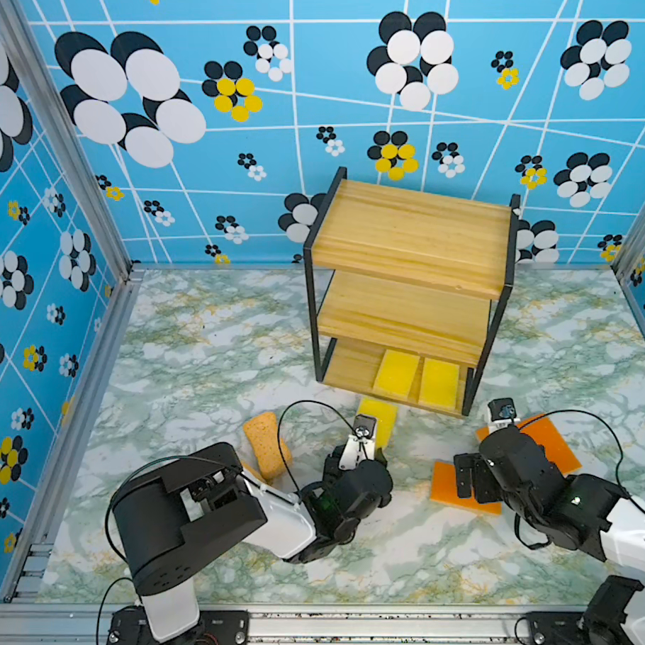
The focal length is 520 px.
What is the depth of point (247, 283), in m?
1.197
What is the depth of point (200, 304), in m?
1.163
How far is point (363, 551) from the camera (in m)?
0.834
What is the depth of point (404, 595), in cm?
79.5
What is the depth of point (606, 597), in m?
0.674
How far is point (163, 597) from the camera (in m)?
0.556
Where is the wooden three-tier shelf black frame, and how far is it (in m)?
(390, 268), 0.755 m
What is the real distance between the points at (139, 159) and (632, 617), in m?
1.093
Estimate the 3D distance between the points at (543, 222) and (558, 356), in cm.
31.0
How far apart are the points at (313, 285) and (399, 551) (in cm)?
44.7
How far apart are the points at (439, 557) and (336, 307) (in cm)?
44.4
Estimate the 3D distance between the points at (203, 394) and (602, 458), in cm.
74.8
